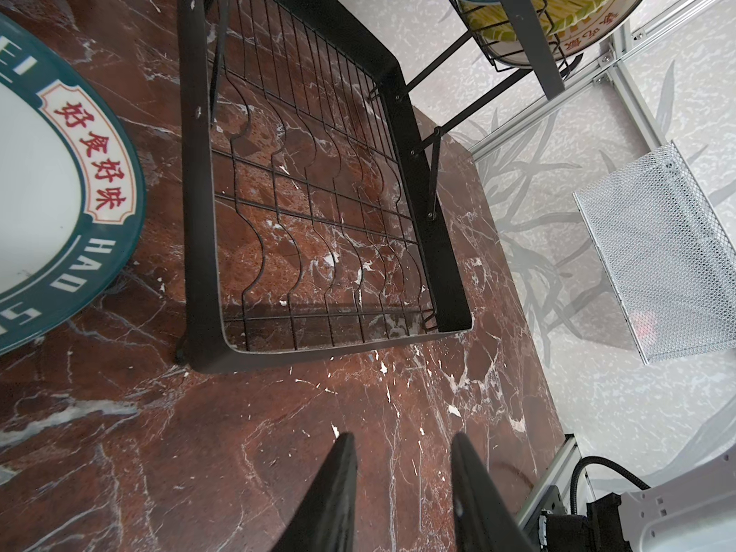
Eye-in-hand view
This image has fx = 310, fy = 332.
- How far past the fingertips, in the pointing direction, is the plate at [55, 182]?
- About 12.0 centimeters
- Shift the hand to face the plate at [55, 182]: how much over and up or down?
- Left by 20.4 centimeters, up by 5.2 centimeters
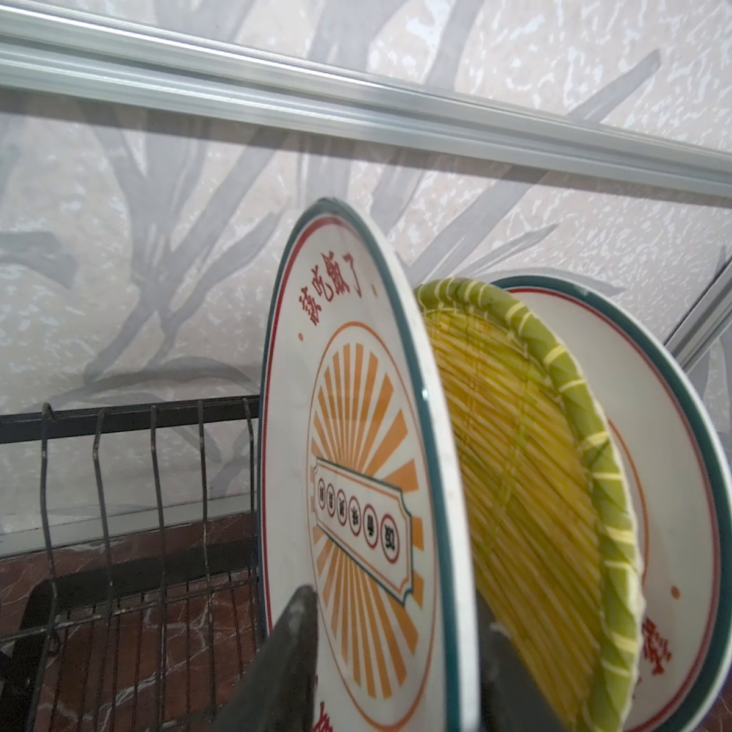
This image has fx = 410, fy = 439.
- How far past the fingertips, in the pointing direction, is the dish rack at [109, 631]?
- About 15.7 centimeters
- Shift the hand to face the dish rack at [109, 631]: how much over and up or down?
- Left by 23.6 centimeters, down by 25.7 centimeters
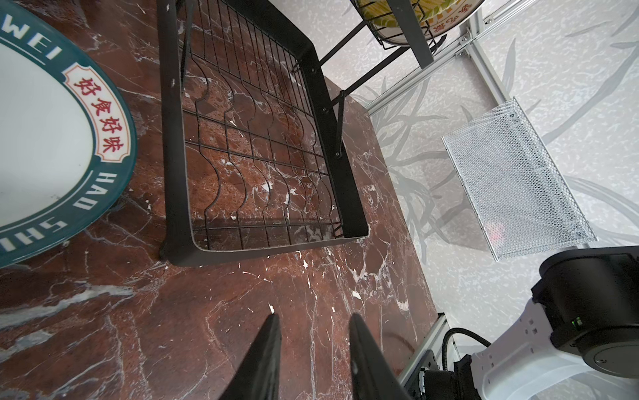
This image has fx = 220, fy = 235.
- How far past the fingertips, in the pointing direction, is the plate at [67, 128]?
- About 12.7 centimeters
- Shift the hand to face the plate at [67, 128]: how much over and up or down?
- Left by 20.6 centimeters, up by 5.4 centimeters
